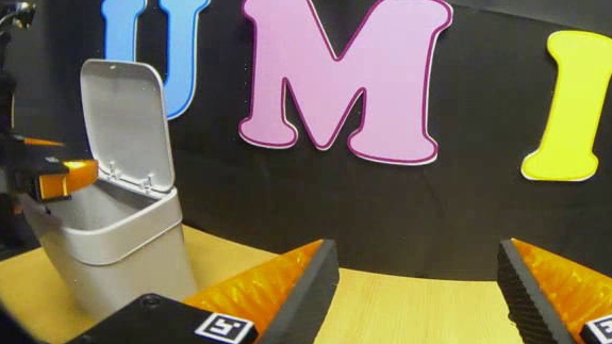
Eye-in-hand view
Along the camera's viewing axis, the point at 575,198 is 18.7 inches out.
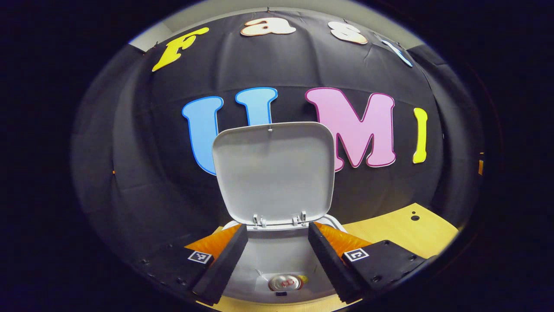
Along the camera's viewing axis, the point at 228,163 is 8.3 inches out.
